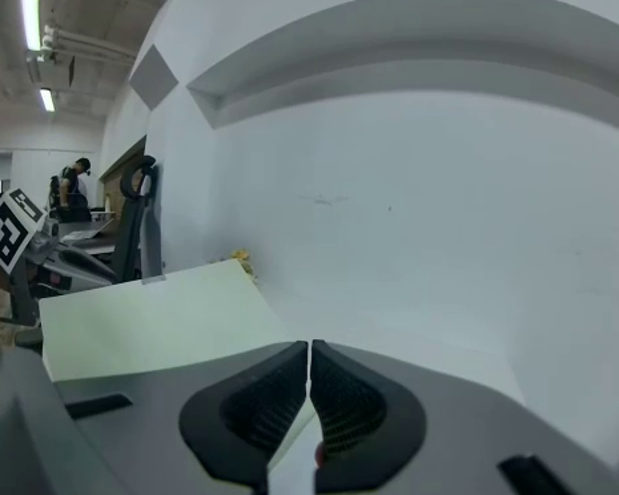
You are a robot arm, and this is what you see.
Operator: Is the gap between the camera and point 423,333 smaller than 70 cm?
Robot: yes
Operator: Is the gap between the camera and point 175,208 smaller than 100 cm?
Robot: yes
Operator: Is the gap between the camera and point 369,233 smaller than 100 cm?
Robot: yes
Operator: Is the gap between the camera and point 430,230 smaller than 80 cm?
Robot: yes
